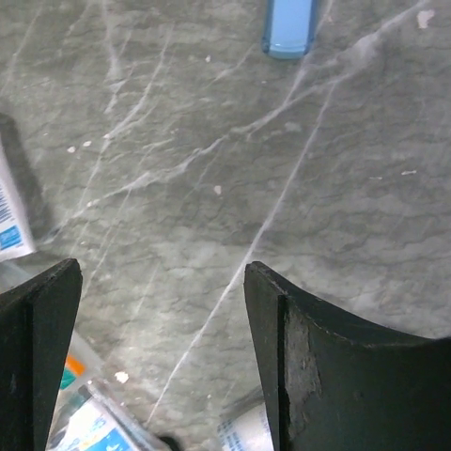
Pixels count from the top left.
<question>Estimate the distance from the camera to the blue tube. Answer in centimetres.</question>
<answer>19.1 cm</answer>
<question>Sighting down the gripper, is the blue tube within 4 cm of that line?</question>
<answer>Nope</answer>
